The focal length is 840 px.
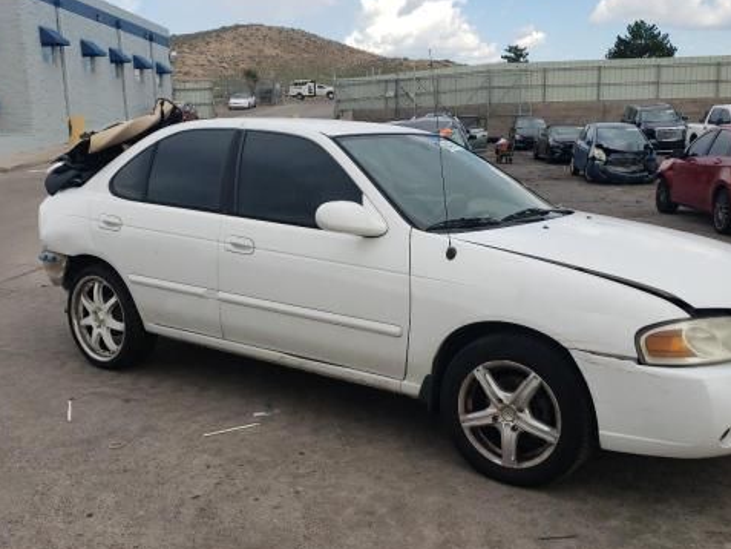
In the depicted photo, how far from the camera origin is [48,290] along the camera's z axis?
828cm

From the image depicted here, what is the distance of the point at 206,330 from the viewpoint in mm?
4855

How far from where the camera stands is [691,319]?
3.36 m

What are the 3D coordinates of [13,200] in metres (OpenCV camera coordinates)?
(-7.57, -1.59, 18.19)

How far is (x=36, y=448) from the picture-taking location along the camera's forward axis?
13.9ft

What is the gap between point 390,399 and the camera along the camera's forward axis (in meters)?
4.95

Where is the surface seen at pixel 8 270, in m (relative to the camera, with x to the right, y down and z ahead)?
(-3.98, -0.04, 9.42)

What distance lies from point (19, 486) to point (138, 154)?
2.27m

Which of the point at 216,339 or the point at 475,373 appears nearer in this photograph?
the point at 475,373

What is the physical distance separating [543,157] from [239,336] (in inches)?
931

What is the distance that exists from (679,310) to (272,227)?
2.12 meters

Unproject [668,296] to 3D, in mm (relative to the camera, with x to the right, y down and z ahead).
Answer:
(1245, 91, 3423)

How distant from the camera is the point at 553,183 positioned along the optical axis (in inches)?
775

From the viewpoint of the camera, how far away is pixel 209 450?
4214 millimetres

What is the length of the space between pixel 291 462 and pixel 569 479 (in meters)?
1.32

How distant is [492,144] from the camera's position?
112 feet

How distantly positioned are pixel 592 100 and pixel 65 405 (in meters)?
40.7

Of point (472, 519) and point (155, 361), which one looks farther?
point (155, 361)

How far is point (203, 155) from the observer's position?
4977 mm

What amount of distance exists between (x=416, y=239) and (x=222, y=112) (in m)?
63.0

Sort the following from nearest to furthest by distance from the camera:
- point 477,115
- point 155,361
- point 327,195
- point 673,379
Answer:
point 673,379, point 327,195, point 155,361, point 477,115

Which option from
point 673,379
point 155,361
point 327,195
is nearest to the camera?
point 673,379

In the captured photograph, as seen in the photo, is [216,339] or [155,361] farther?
[155,361]
